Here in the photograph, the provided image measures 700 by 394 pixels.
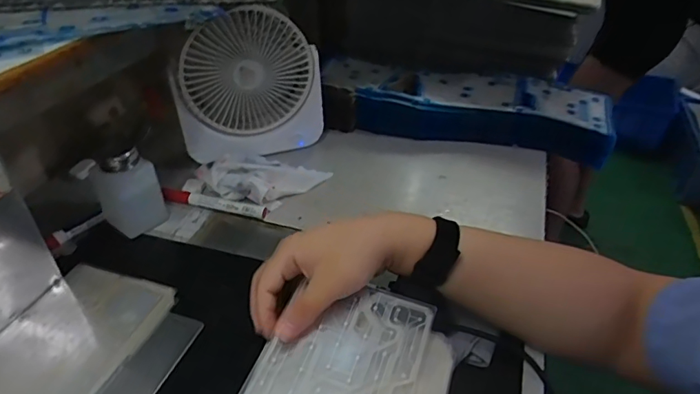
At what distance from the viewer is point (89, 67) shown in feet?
1.14

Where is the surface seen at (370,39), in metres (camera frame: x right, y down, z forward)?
(0.036, -0.279, 0.845)

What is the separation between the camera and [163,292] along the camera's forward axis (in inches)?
18.56

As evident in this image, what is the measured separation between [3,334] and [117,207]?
16.1cm

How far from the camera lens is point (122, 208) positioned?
533 millimetres

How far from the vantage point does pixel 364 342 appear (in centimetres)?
38.7

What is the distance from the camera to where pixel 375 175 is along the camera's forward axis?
658 millimetres

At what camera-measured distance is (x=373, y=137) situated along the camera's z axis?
74.3cm

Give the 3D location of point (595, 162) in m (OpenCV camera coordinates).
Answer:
(0.364, -0.052, 0.706)

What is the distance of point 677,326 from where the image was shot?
1.133ft

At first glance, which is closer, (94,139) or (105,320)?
(105,320)

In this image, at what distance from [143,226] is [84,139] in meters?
0.28

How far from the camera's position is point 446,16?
0.78 metres

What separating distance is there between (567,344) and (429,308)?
0.12 m

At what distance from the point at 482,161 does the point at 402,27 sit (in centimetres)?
29.2

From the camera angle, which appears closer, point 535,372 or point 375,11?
point 535,372

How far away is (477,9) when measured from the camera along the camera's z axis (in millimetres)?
757

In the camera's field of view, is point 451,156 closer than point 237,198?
No

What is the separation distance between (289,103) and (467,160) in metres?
0.27

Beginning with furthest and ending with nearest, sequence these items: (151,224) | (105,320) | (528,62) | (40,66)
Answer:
1. (528,62)
2. (151,224)
3. (105,320)
4. (40,66)

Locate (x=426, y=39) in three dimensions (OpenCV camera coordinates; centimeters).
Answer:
(13.2, -27.1, 82.0)

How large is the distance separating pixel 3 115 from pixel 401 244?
0.964 feet

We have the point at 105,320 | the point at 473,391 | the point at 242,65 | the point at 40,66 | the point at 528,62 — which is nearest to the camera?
the point at 40,66
